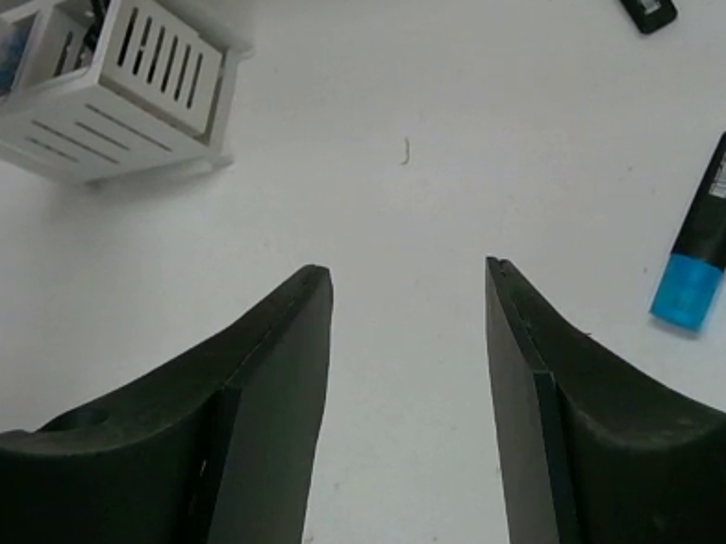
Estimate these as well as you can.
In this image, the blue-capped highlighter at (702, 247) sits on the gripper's right.
